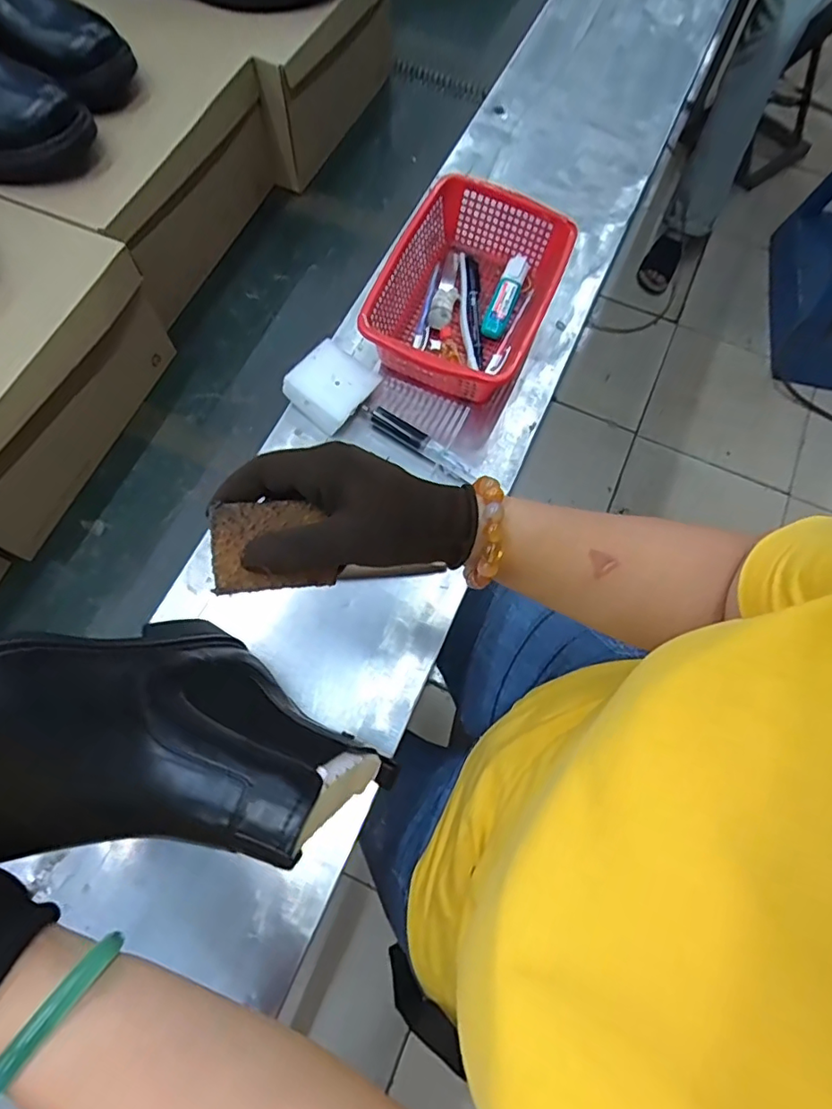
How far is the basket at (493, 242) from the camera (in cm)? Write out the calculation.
Endpoints: (508, 189), (417, 385)
True span ≈ 21.6 cm
Span in pixels = √((508 - 417)² + (385 - 189)²) = 216 px
Focal length ≈ 560 px
Depth = focal length × true span / span in pixels = 560 × 21.6 / 216 = 56.0 cm
